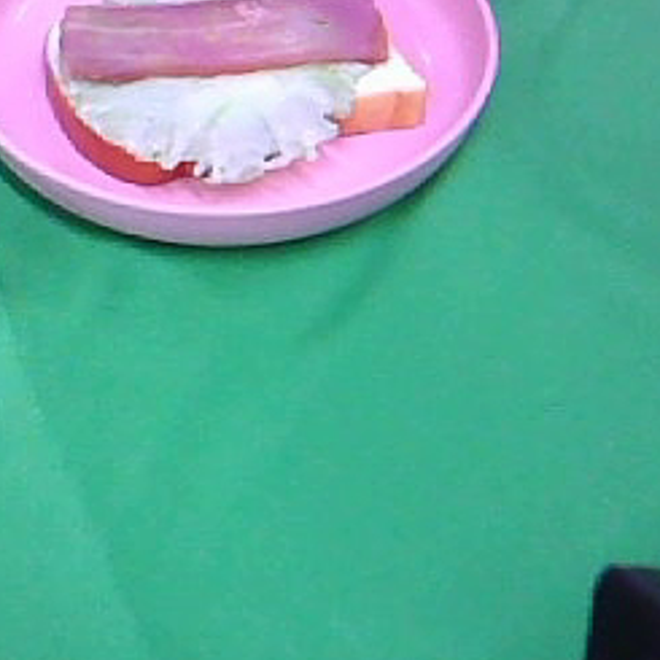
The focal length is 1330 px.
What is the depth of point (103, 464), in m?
0.426
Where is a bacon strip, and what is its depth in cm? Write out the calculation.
Location: (303, 25)
Edges: (59, 46), (382, 22)
Size in pixels = sqrt((382 - 59)^2 + (46 - 22)^2) = 324 px
Real size: about 12.6 cm
Distance = focal length * real size / size in pixels = 1330 * 12.6 / 324 = 51.7 cm
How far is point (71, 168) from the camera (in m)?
0.505
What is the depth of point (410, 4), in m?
0.551
